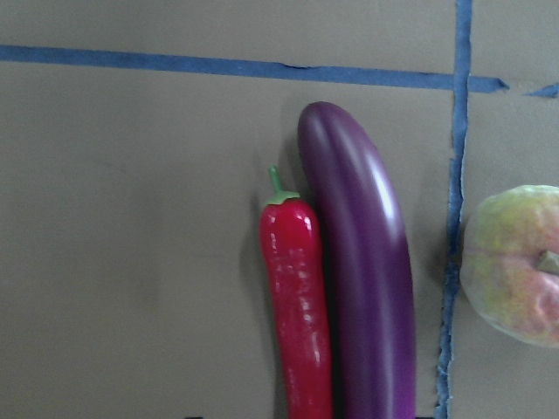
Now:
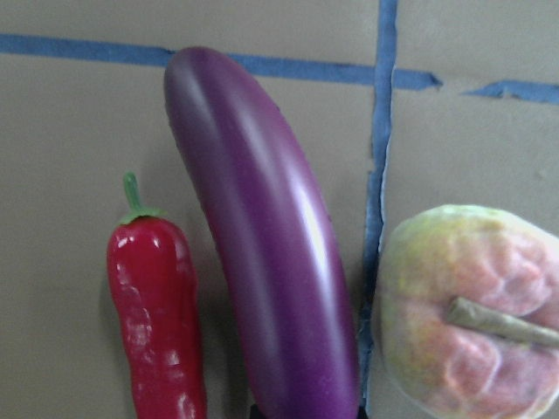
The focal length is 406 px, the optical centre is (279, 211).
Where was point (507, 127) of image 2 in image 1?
out of view
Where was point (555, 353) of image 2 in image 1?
out of view
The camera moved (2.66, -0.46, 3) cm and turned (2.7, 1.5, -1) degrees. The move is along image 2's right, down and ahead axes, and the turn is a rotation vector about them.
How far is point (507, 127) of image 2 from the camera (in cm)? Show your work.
Same point in image 1: out of view, so can't triangulate
Depth by eye ≈ 20.2 cm
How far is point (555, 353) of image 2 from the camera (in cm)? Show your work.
Same point in image 1: out of view, so can't triangulate
Depth by eye ≈ 13.0 cm
